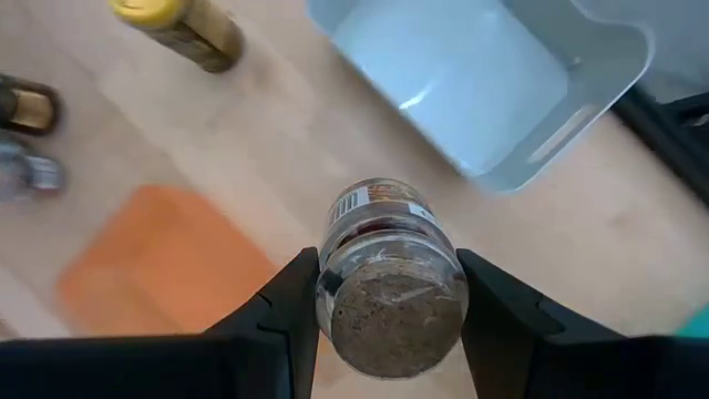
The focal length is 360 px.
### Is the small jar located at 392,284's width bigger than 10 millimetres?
yes

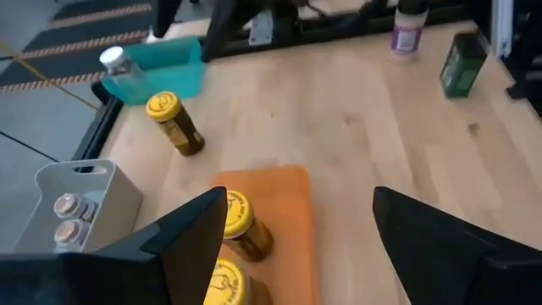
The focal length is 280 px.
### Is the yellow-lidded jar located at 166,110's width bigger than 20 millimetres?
yes

